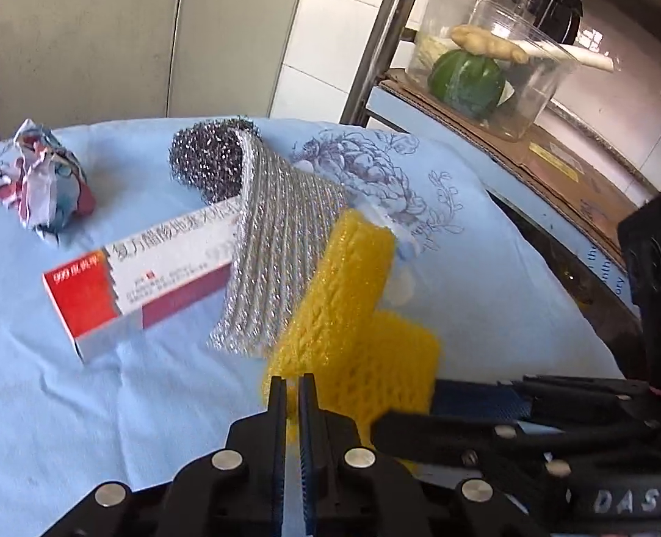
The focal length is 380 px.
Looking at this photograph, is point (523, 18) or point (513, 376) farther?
point (523, 18)

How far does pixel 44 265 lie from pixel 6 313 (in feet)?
0.119

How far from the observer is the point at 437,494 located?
0.071 meters

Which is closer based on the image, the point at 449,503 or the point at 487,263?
the point at 449,503

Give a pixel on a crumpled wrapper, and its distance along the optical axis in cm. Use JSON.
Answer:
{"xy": [43, 183], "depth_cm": 14.8}

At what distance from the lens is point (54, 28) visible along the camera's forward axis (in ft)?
1.331

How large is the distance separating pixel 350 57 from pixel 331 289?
0.912m

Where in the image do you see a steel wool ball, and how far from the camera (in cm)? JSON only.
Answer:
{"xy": [205, 165], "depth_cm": 21.6}

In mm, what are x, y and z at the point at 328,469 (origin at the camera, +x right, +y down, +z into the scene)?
(0, 44, 75)

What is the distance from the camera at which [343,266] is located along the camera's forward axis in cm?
14.5

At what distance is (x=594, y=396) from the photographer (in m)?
0.133

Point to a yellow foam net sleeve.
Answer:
(345, 294)

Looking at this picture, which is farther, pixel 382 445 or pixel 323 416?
pixel 382 445

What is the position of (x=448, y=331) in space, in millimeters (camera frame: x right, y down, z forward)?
(75, 39, 228)

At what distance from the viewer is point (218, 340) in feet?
0.558

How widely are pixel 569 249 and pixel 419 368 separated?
359mm

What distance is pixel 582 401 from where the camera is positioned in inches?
5.38

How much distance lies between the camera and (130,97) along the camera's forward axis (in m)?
0.648

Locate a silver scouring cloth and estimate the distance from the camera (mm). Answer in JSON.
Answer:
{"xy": [278, 257], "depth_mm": 184}

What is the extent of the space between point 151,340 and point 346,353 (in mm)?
92

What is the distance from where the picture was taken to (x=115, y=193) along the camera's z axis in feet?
0.700
